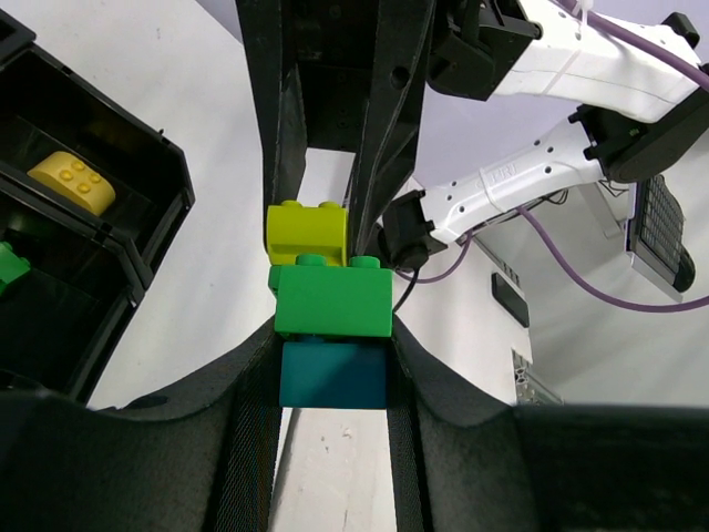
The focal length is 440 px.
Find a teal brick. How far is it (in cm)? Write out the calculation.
Pixel: (324, 376)
Endpoints: (282, 374), (385, 376)
Apparent size = √((385 − 282)² + (376 − 374)²) = 103 px
Actual size ≈ 2.8 cm
Distance = focal length × actual size / apparent size = 440 × 2.8 / 103 = 12.0 cm
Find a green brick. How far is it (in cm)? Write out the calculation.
Pixel: (324, 299)
Endpoints: (277, 294), (391, 297)
Apparent size = √((391 − 277)² + (297 − 294)²) = 114 px
Actual size ≈ 3.0 cm
Distance = focal length × actual size / apparent size = 440 × 3.0 / 114 = 11.6 cm
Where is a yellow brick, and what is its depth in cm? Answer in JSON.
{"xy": [62, 172], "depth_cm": 36.3}
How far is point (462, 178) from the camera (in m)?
0.510
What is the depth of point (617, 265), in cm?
110.7
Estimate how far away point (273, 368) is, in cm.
11.3
